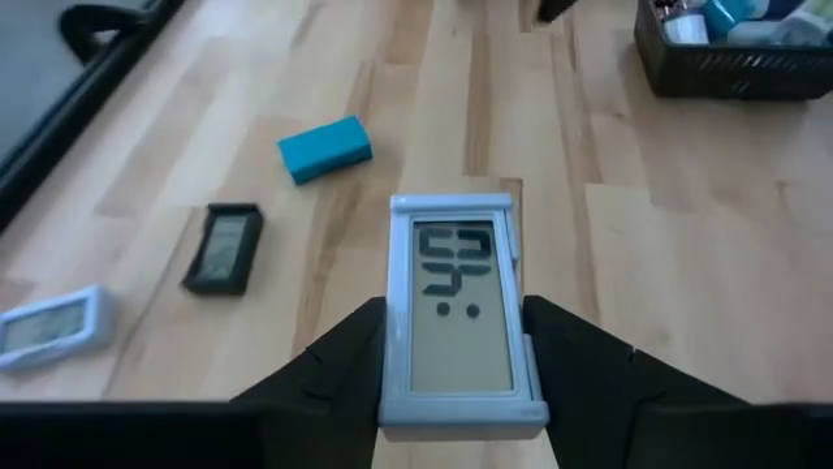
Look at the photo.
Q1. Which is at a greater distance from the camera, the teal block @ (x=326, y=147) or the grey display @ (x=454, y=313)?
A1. The teal block.

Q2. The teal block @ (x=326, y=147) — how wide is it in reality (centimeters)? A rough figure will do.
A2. 4 cm.

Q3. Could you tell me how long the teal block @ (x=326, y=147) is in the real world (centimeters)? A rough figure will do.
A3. 6 cm.

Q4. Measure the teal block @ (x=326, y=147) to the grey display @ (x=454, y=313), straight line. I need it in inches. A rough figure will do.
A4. 9 in.

